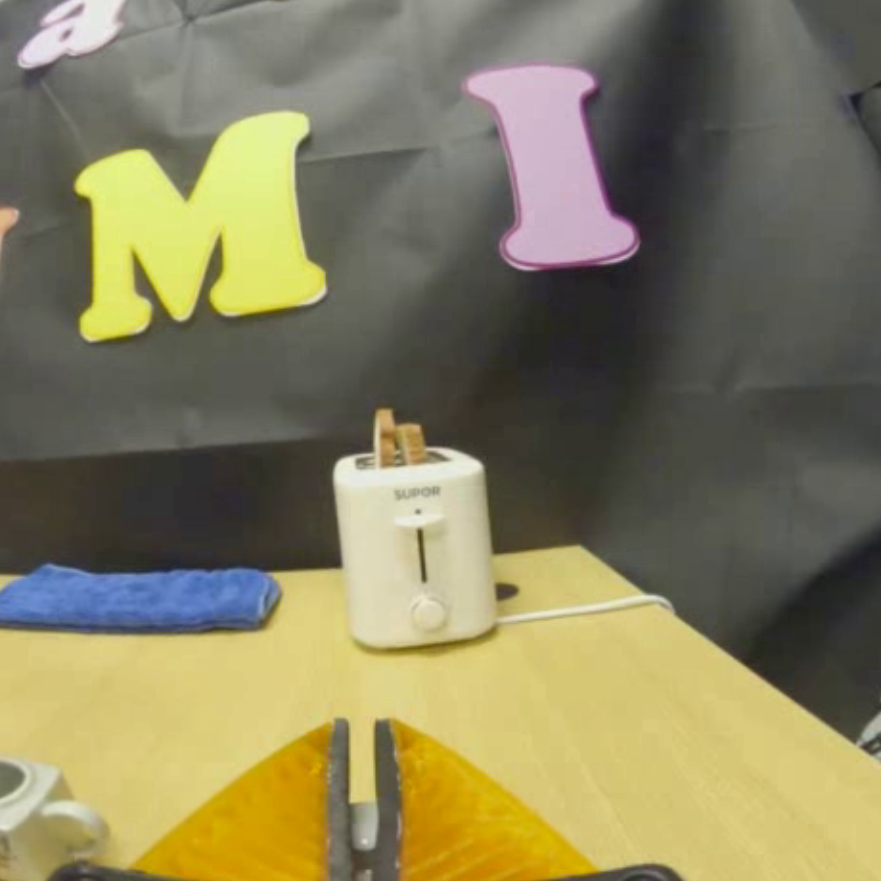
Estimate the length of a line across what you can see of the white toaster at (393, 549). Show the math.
True size ~ 12.1 cm
Opposite edges: (341, 554), (489, 541)
Size in pixels = sqrt((489 - 341)**2 + (554 - 541)**2) = 149 px
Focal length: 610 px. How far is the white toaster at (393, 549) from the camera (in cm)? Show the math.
Distance = focal length * true size / size in pixels = 610 * 12.1 / 149 = 49.5 cm
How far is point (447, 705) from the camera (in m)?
0.373
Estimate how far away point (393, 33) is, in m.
0.661
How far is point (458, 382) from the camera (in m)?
0.688
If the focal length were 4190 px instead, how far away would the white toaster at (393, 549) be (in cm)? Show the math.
Distance = focal length * true size / size in pixels = 4190 * 12.1 / 149 = 340.3 cm
